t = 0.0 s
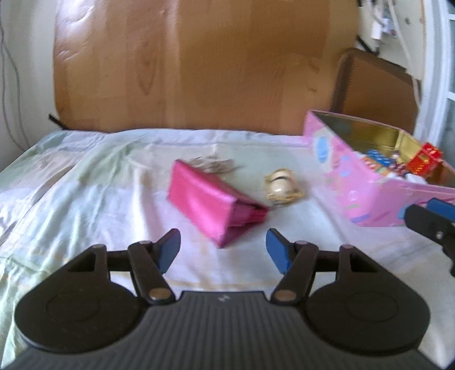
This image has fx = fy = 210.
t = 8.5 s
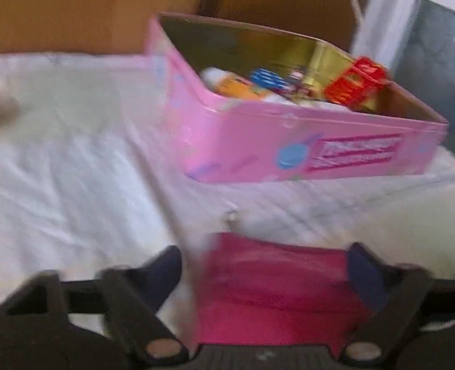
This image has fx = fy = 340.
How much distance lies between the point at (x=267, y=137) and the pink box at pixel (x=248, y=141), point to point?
1.5 centimetres.
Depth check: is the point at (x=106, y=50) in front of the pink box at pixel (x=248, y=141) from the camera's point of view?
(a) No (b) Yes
a
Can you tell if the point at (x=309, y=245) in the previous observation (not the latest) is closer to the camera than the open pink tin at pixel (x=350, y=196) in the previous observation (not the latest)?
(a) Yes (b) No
a
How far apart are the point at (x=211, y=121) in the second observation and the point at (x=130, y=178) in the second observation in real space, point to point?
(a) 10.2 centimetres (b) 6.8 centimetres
b
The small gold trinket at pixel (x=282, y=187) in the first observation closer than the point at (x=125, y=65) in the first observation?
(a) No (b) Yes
b
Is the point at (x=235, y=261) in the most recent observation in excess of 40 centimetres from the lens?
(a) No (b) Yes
a
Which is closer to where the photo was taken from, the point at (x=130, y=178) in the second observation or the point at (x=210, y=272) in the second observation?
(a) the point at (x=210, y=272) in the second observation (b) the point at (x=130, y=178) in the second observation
a
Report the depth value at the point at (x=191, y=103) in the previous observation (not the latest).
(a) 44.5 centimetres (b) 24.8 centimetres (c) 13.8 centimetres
a
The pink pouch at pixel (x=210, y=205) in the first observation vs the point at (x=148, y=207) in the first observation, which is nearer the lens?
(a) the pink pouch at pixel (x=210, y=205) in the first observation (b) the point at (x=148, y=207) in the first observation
a
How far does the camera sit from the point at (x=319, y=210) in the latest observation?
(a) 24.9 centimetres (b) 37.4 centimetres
a
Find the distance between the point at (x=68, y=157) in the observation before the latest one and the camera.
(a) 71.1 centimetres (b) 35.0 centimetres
b
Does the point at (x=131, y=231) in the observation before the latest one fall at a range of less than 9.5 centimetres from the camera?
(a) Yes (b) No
b
